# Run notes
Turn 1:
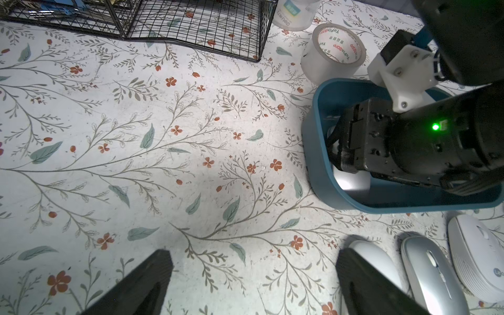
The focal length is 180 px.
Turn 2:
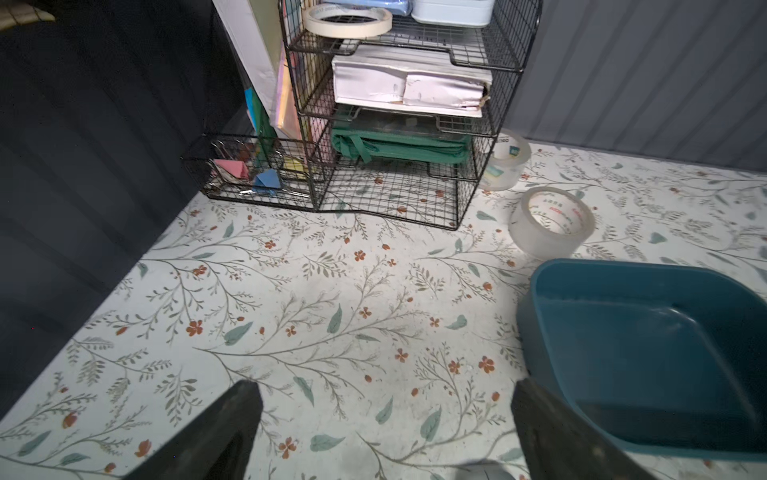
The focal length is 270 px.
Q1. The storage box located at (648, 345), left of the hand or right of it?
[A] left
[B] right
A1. B

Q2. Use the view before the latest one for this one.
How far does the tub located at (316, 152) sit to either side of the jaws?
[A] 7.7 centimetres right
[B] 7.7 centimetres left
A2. A

